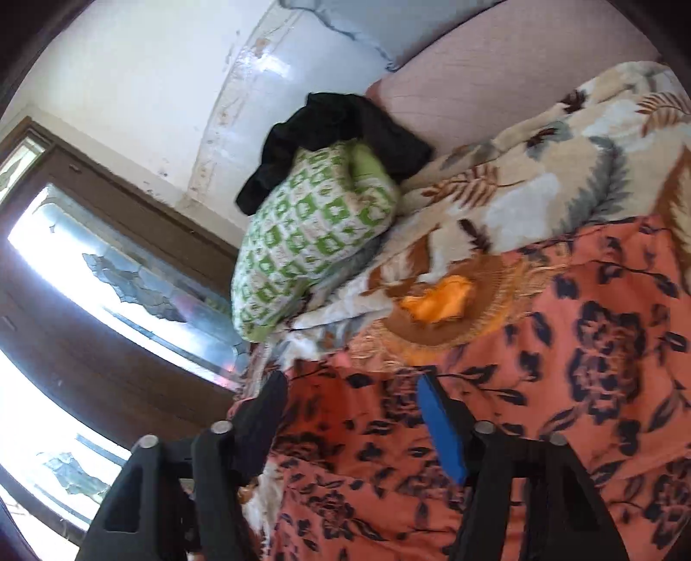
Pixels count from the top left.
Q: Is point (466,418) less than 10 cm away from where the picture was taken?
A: Yes
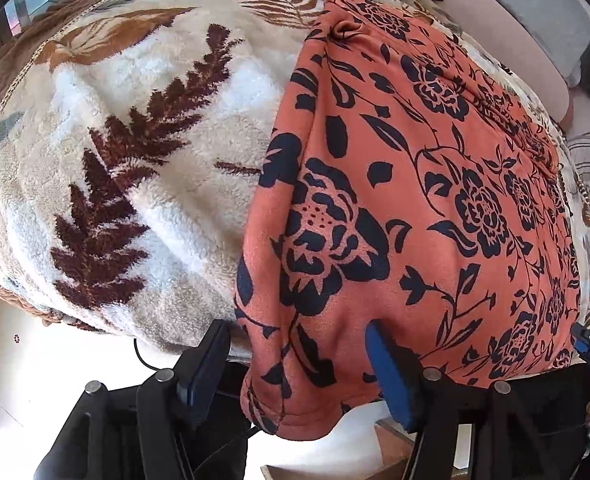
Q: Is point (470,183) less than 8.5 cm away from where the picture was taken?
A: No
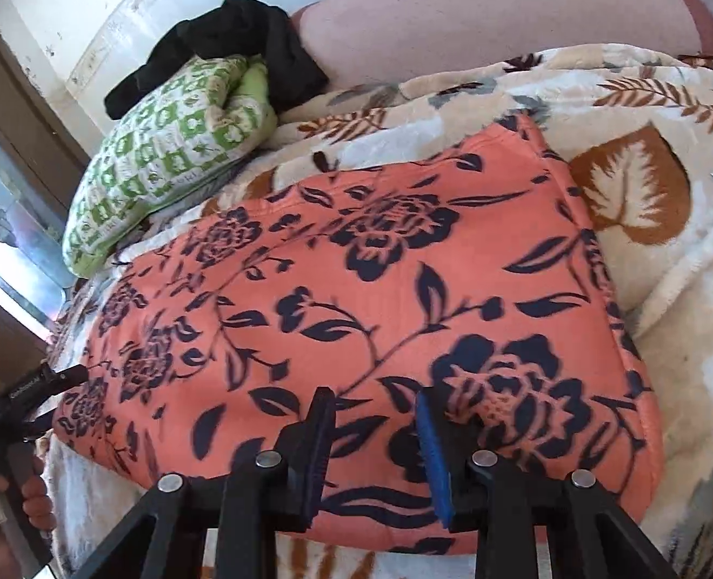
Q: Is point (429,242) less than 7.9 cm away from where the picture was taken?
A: No
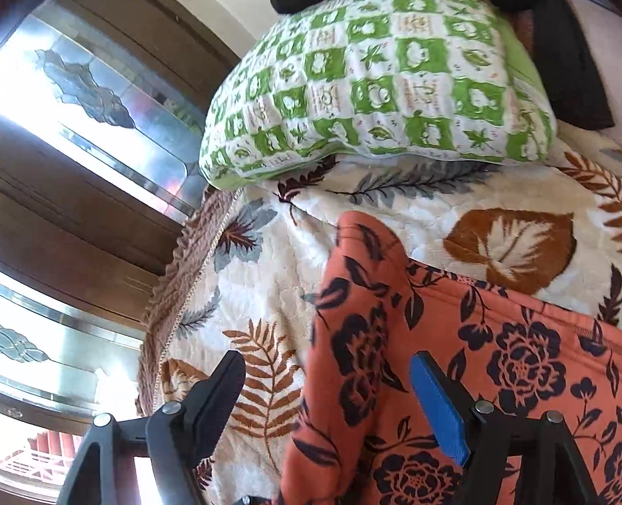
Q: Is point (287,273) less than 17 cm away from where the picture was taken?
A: No
